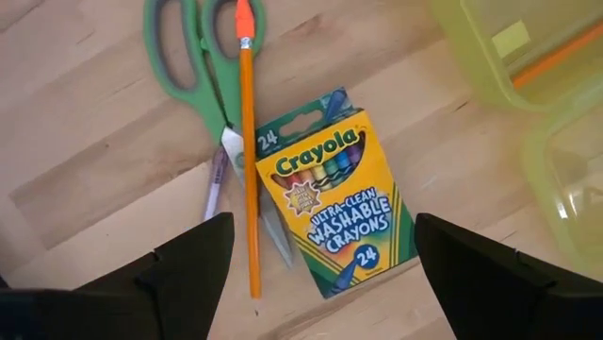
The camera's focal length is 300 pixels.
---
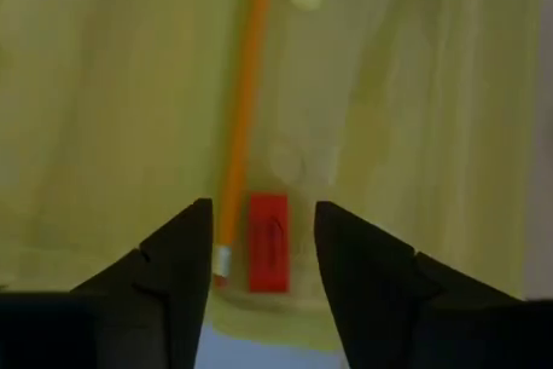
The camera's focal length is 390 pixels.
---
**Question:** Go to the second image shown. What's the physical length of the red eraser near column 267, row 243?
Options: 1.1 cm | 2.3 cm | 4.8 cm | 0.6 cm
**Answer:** 4.8 cm

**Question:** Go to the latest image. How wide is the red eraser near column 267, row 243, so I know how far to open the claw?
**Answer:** 1.9 cm

